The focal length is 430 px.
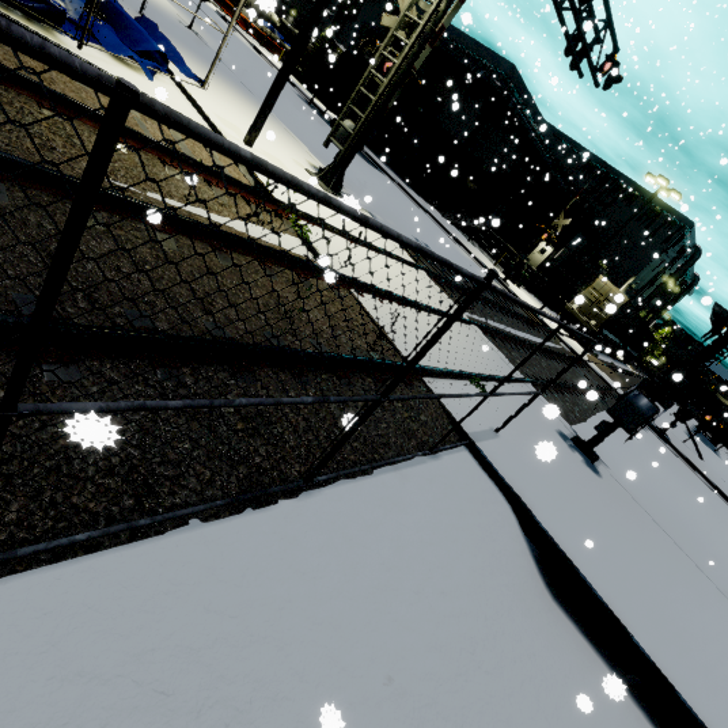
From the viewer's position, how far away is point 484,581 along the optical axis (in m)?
4.09

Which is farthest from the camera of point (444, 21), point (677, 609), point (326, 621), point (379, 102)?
point (444, 21)

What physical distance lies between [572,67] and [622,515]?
16.3 meters

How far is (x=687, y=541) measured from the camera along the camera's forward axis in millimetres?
10237

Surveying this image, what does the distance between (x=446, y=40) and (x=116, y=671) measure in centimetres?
4445

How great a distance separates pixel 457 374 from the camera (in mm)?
7233

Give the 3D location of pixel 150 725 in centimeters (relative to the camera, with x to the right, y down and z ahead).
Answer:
(-92, 157, 184)

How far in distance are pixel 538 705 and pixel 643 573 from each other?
3.72 meters

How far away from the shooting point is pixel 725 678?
5.30 meters

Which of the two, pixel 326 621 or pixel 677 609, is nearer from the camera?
pixel 326 621

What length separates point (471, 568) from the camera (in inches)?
161

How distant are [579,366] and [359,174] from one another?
14801mm

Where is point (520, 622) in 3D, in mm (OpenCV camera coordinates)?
(1565, 2579, 4154)

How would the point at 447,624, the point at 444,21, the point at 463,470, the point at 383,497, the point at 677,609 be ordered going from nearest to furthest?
the point at 447,624 → the point at 383,497 → the point at 463,470 → the point at 677,609 → the point at 444,21

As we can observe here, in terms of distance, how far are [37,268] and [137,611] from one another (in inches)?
103

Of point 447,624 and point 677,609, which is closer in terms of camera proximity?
point 447,624

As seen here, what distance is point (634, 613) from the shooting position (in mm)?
5067

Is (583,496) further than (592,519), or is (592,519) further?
(583,496)

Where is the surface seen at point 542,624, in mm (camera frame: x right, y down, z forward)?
(1969, 2866, 4584)

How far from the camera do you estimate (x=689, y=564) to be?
26.1 feet

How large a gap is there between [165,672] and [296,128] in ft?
73.4

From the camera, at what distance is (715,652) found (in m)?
5.66

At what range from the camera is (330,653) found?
257cm
